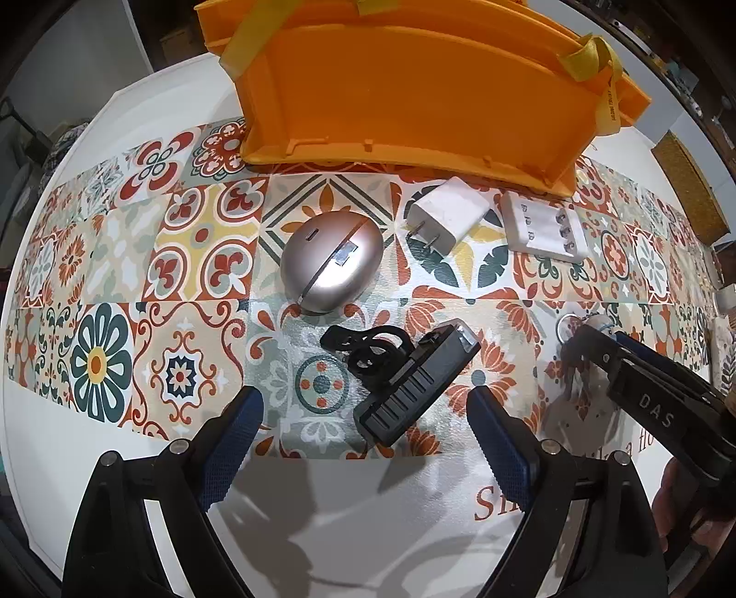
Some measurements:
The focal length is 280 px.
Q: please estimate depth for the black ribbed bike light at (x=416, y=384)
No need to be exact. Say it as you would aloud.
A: One hundred twenty-five millimetres
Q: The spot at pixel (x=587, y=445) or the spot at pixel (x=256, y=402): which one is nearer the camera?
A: The spot at pixel (x=256, y=402)
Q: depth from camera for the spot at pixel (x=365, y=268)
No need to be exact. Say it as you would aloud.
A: One hundred forty-six millimetres
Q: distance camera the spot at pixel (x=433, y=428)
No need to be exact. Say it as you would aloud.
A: One hundred forty-eight millimetres
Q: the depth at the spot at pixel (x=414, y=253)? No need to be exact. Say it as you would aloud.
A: One hundred seventy-seven millimetres
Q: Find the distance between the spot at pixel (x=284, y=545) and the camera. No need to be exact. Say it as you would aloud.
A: One hundred twenty-two millimetres
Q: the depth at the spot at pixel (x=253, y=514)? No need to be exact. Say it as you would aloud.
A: One hundred twenty-seven millimetres
